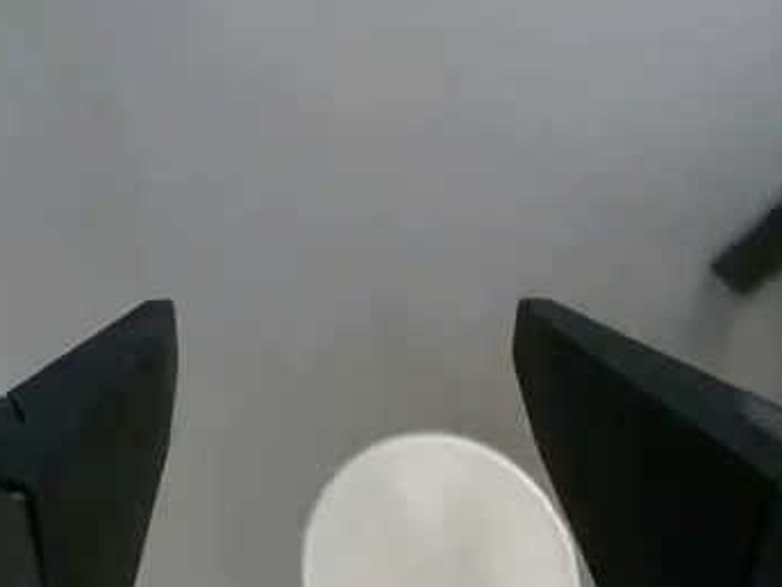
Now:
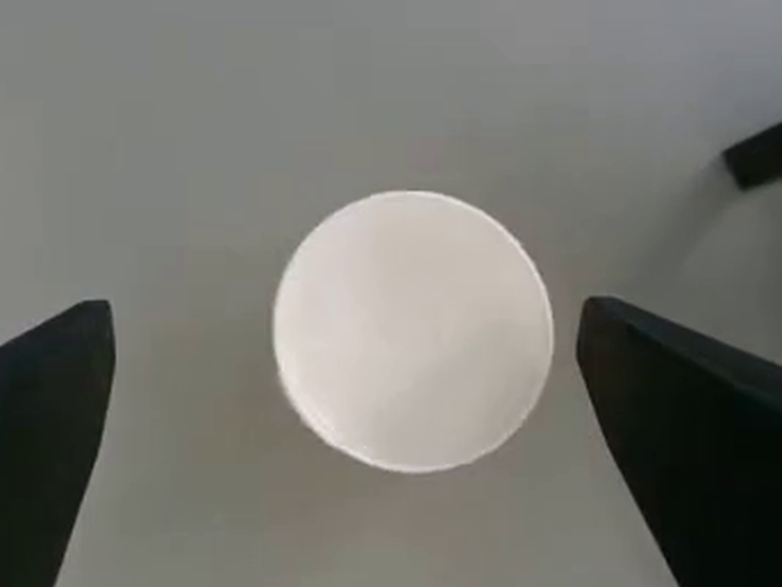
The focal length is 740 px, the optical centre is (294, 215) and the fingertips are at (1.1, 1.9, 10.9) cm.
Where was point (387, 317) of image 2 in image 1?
[414, 572]
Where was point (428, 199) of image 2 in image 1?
[430, 445]
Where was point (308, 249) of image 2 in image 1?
[321, 521]
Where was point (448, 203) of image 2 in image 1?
[450, 445]
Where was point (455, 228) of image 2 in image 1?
[459, 474]
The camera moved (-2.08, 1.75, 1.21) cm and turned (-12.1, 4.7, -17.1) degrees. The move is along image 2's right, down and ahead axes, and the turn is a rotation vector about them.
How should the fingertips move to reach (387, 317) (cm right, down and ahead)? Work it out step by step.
Match in image 1: (414, 572)
Lens distortion: small
Without the rotation = (414, 572) rotated by (12.1, -4.7, 17.1) degrees = (267, 404)
Disparity in x = 267 - 387 = -120 px
Pixels from centre = 267 - 294 = -27 px
Depth = (focal length · move right - pixels from centre · move ahead) / disparity = (740 · (-2.08) - (-27) · 1.21) / (-120) = (-1539.2 - (-32.67)) / (-120) = -1506.53 / (-120) = 12.6 cm
Right of the camera = (x - centre x) · depth / focal length = (387 - 294) · 12.6 / 740 = 1.6 cm
Down from the camera = (y - centre y) · depth / focal length = (317 - 215) · 12.6 / 740 = 1.7 cm
Offset = (right, down, depth) - fingertips = (1.6, 1.7, 12.6) - (1.1, 1.9, 10.9) = (0.5, -0.2, 1.7) cm
If I closed now, would that point be between the fingertips? no
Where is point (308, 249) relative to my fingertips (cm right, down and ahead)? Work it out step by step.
Match in image 1: (321, 521)
Lens distortion: small
Without the rotation = (321, 521) rotated by (12.1, -4.7, 17.1) degrees = (197, 339)
Disparity in x = 197 - 308 = -111 px
Pixels from centre = 197 - 294 = -97 px
Depth = (focal length · move right - pixels from centre · move ahead) / disparity = (740 · (-2.08) - (-97) · 1.21) / (-111) = (-1539.2 - (-117.37)) / (-111) = -1421.83 / (-111) = 12.8 cm
Right of the camera = (x - centre x) · depth / focal length = (308 - 294) · 12.8 / 740 = 0.2 cm
Down from the camera = (y - centre y) · depth / focal length = (249 - 215) · 12.8 / 740 = 0.6 cm
Offset = (right, down, depth) - fingertips = (0.2, 0.6, 12.8) - (1.1, 1.9, 10.9) = (-0.9, -1.3, 1.9) cm
If I closed now, would that point be between the fingertips? no
